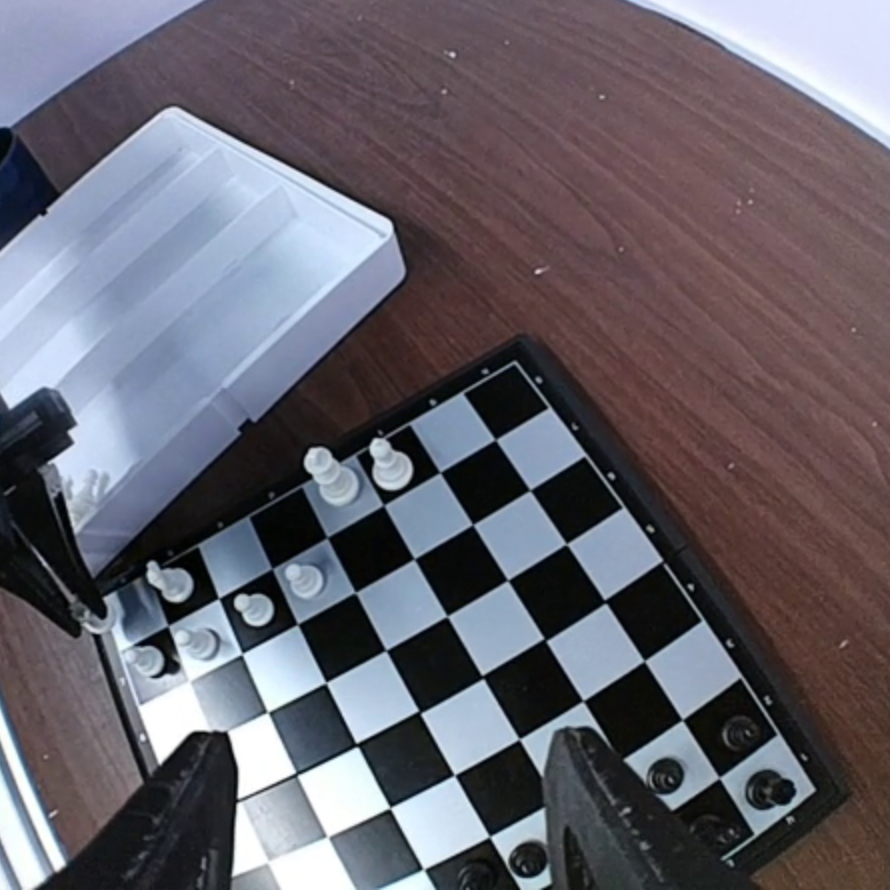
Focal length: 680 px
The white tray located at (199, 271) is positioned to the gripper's left.
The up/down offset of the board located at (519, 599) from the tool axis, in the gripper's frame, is 0.11 meters down.
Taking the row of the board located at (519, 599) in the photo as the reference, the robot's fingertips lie below it.
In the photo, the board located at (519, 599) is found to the right of the gripper.
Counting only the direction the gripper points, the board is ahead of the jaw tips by 0.17 meters.
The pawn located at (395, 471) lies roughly 0.23 meters from the fingertips.
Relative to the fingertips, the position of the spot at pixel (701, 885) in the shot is lower.
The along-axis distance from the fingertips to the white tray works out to 0.36 meters.
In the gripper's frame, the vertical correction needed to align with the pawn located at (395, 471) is 0.07 meters down.
